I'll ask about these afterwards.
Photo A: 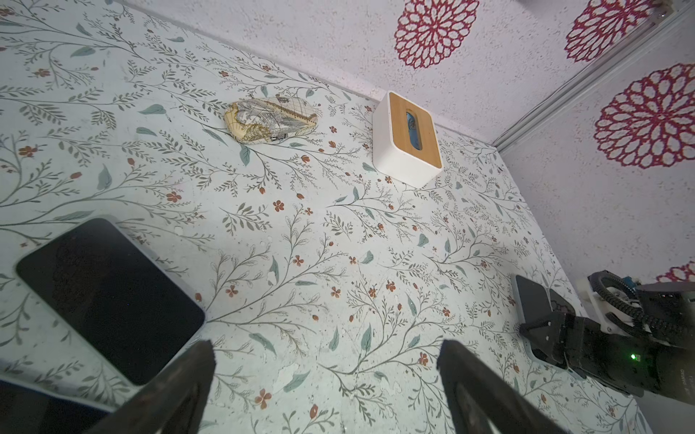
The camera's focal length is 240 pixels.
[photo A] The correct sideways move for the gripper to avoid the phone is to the right.
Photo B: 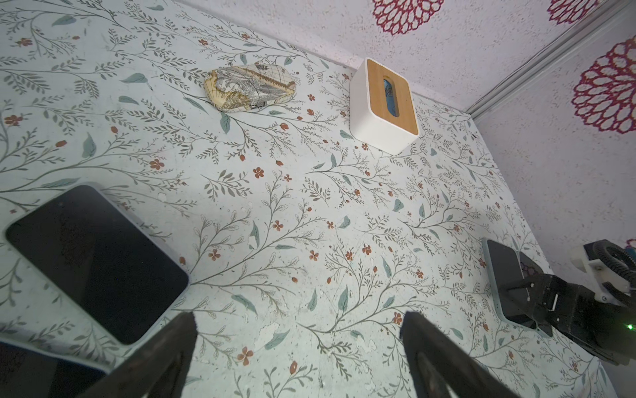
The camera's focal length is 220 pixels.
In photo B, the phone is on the left.
